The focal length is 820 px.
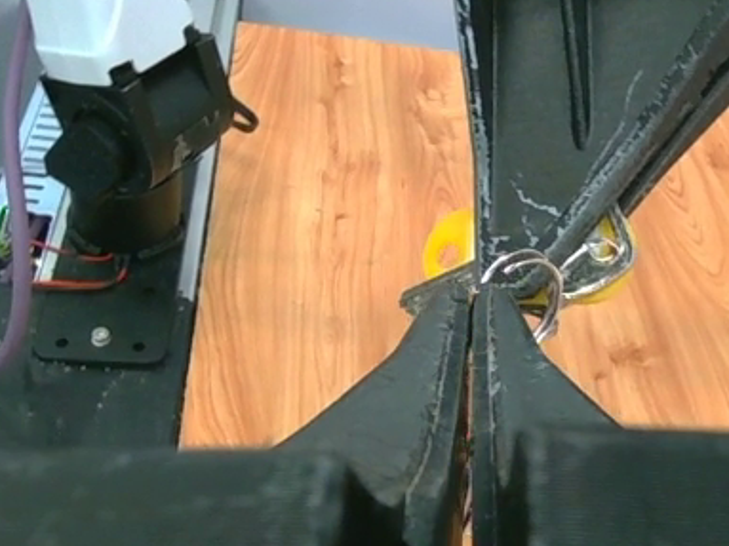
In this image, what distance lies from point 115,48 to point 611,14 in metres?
0.287

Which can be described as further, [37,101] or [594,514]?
[37,101]

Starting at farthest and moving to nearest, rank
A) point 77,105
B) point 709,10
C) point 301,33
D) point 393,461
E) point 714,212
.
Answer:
1. point 301,33
2. point 714,212
3. point 77,105
4. point 709,10
5. point 393,461

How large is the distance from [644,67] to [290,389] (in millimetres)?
366

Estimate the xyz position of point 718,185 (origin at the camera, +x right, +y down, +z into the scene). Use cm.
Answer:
(30.7, -7.5, 67.3)

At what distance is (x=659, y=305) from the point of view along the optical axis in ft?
1.886

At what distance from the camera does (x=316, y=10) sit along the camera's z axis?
75.9 cm

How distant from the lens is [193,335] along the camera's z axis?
50.7 cm

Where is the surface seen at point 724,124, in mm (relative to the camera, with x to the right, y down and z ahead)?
(342, -140, 732)

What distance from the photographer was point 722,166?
692mm

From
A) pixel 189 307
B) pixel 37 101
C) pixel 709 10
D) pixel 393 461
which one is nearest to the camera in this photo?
pixel 393 461

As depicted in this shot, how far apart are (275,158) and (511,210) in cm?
45.7

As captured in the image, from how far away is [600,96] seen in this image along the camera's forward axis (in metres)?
0.160

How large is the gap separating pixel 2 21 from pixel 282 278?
32.0 cm

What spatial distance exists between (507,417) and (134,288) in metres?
0.446

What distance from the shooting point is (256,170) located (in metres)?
0.598

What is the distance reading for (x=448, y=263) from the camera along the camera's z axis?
18.2 centimetres

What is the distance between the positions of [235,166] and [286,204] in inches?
1.98

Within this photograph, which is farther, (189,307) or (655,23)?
(189,307)

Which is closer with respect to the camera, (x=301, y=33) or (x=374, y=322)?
(x=374, y=322)

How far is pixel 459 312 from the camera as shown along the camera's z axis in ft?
0.427

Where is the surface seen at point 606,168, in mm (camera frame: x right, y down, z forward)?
(48, -21, 155)

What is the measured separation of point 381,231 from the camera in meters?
0.581
